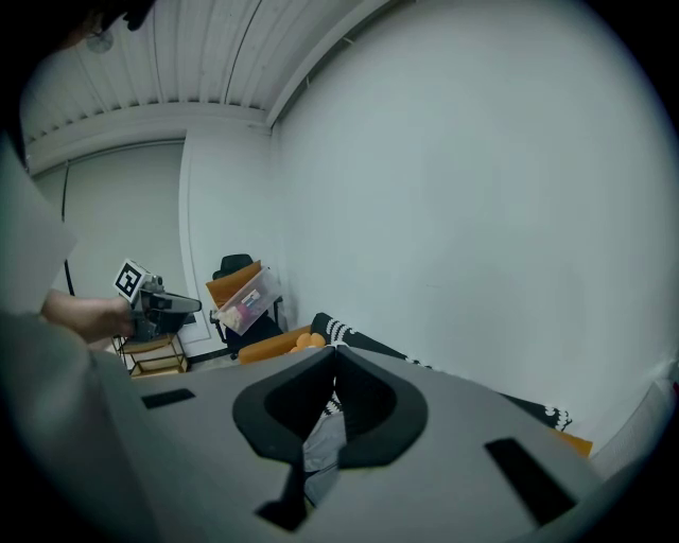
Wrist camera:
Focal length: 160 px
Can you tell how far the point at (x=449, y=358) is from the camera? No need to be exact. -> ~56 centimeters
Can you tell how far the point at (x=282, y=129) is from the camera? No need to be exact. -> ~156 centimeters
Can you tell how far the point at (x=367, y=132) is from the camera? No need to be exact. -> ~72 centimeters
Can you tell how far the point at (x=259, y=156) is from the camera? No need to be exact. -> ~160 centimeters
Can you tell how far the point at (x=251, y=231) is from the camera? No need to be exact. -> ~167 centimeters
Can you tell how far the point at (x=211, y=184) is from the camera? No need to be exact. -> ~134 centimeters
